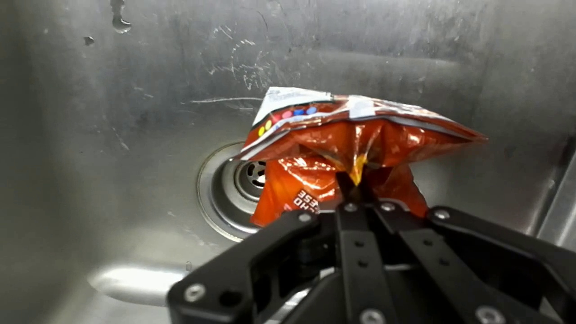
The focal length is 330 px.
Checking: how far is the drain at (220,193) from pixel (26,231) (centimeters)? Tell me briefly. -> ~16.9 cm
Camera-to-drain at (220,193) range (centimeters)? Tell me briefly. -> 35.4 cm or so.
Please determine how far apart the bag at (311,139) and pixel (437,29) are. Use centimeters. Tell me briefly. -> 17.6 cm
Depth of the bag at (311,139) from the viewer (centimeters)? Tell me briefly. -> Around 14.1 cm.
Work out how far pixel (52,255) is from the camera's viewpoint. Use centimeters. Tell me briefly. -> That's 31.2 cm.
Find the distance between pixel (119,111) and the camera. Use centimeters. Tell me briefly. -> Roughly 30.2 cm from the viewpoint.
